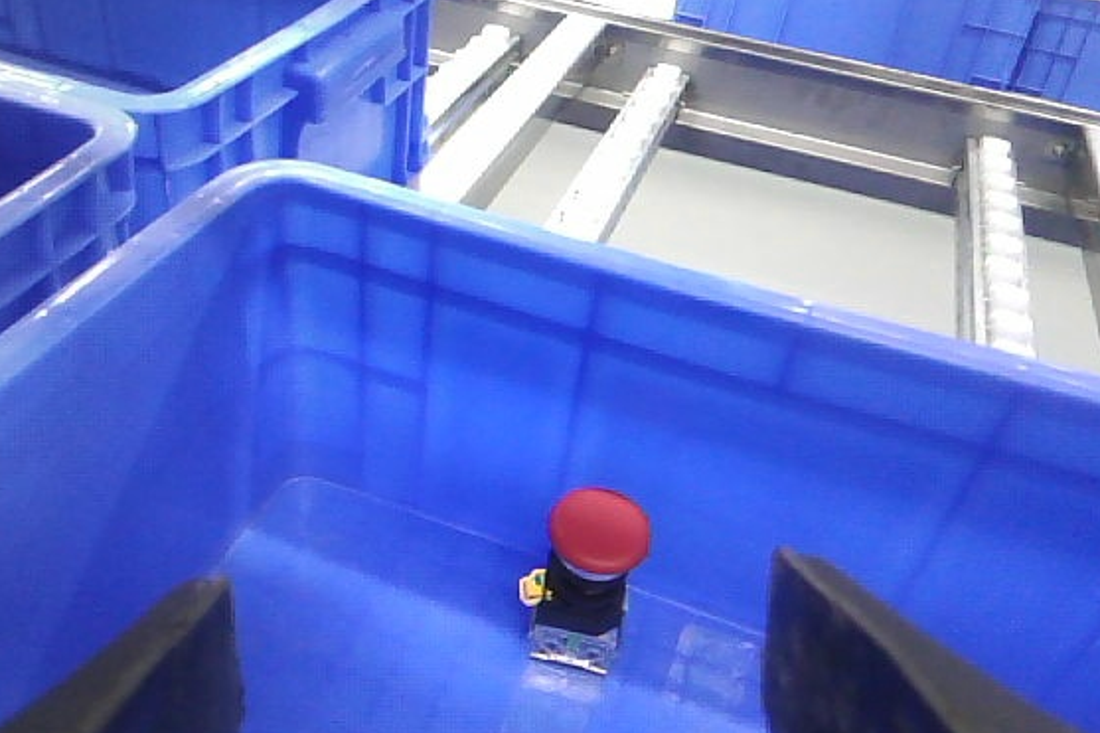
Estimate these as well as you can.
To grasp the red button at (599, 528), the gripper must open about 4 centimeters.
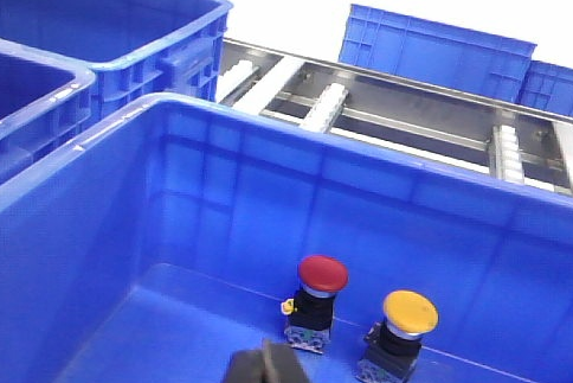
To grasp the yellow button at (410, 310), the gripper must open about 4 centimeters.
